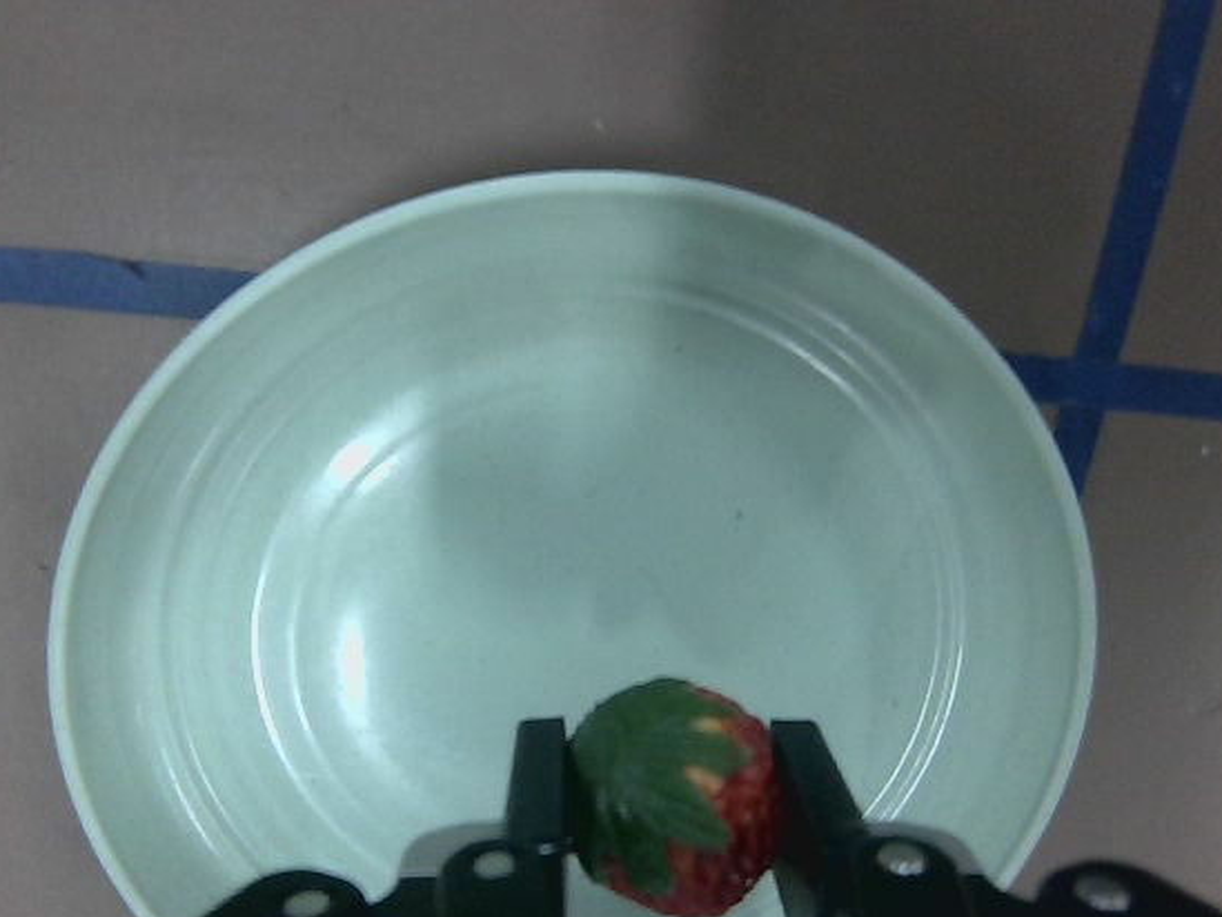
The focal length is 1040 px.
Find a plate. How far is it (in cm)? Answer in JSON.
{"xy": [541, 444], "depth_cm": 19.6}
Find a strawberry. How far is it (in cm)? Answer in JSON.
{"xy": [675, 806], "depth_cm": 13.1}
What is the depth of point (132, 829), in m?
0.200
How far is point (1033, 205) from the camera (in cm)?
19.5
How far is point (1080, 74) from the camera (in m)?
0.188
